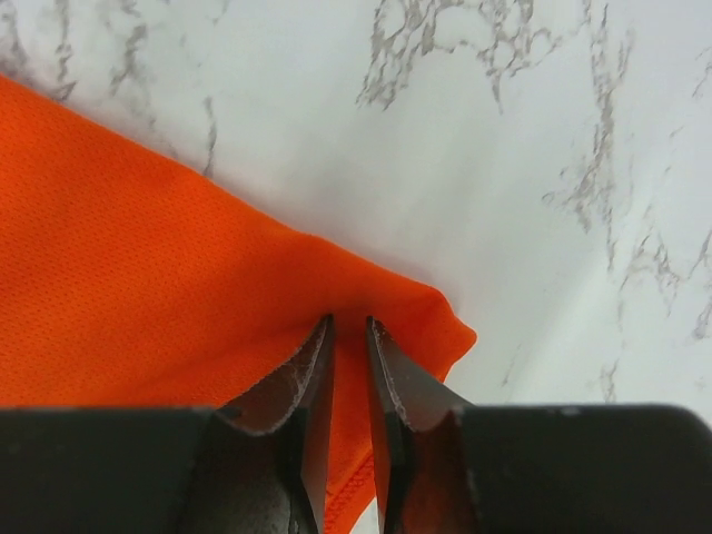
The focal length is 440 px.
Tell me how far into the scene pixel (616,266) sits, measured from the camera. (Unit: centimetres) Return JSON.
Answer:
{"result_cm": 20.4}
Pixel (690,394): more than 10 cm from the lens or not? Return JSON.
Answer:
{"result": true}
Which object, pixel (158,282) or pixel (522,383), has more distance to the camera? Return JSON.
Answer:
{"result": "pixel (522,383)"}
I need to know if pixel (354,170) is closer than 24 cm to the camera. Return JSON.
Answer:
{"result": true}
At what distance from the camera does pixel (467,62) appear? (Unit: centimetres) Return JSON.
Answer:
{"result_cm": 14.7}
